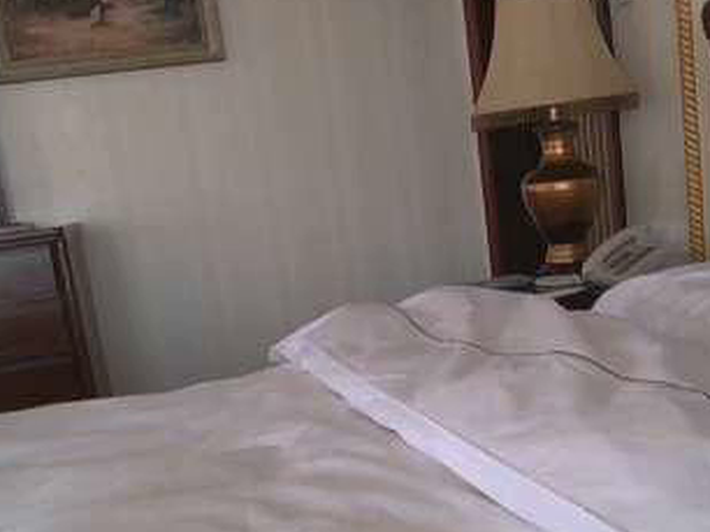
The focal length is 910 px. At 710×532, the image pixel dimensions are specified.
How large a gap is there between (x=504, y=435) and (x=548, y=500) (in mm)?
124

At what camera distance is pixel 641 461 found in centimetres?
66.7

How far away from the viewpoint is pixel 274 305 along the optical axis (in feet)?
11.709

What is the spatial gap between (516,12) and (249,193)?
4.919 feet

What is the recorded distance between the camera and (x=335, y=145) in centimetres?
357.6

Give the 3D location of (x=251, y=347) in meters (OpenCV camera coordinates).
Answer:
(-0.397, 0.321, 3.559)

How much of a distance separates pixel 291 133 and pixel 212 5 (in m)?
0.528

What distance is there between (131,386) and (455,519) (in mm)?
2848

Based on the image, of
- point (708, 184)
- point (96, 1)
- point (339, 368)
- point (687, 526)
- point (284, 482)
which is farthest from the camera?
point (96, 1)

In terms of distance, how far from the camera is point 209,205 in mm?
3501

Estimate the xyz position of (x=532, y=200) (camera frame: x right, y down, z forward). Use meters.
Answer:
(0.469, -0.168, 2.402)

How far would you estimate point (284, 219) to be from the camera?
139.98 inches

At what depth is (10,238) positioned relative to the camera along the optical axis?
2926 millimetres

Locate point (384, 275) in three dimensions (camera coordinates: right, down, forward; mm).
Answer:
(119, 42, 3643)

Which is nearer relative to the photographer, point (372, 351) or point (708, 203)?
point (372, 351)

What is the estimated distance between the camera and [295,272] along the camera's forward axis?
3.576 metres

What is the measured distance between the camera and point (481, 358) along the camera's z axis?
1.184 metres

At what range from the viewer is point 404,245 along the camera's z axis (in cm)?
365.0

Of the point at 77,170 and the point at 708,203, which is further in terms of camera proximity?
the point at 77,170

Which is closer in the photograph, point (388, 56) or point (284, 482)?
point (284, 482)

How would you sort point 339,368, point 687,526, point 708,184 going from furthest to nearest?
point 708,184 > point 339,368 > point 687,526

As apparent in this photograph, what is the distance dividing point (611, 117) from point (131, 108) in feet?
5.817

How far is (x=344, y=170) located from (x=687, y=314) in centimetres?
224.2
